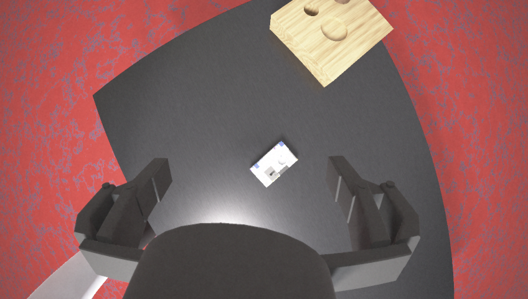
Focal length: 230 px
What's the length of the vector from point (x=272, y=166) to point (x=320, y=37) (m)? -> 0.227
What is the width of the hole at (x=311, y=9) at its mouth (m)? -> 0.026
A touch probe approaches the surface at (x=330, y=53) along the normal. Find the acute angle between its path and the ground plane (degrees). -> 90
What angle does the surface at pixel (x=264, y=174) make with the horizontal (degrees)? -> 0
